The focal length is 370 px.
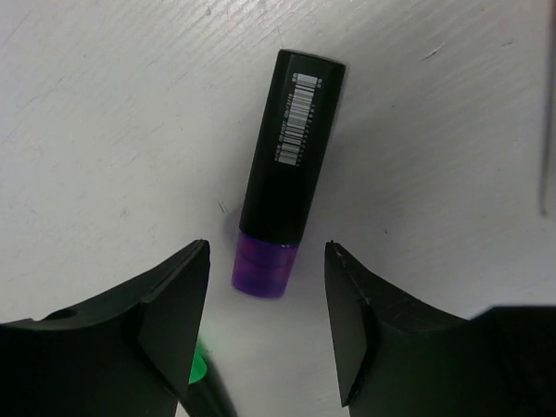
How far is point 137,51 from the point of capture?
13.7 cm

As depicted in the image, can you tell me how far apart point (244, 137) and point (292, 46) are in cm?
3.9

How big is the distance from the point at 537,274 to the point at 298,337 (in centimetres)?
12.0

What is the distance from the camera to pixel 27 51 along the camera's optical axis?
0.464 ft

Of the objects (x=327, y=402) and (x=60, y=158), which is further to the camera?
(x=327, y=402)

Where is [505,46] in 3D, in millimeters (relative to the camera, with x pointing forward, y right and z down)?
(122, 77, -55)

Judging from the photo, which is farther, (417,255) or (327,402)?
(327,402)

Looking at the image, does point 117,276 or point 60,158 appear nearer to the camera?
point 60,158

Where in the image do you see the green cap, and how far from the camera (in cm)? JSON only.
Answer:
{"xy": [199, 369], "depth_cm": 20.5}

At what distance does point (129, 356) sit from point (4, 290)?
190mm

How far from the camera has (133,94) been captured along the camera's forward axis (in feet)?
0.48

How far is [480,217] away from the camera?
0.502ft

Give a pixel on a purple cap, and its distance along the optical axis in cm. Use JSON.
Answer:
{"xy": [265, 267], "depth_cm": 15.8}

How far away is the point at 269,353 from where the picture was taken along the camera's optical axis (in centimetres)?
21.0

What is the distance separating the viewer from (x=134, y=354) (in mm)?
76

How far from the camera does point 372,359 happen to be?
72 mm

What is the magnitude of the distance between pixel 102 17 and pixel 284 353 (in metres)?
0.18

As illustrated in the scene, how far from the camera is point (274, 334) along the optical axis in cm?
20.1

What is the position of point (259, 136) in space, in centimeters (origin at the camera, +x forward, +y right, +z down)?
(14.0, -0.7, -2.7)
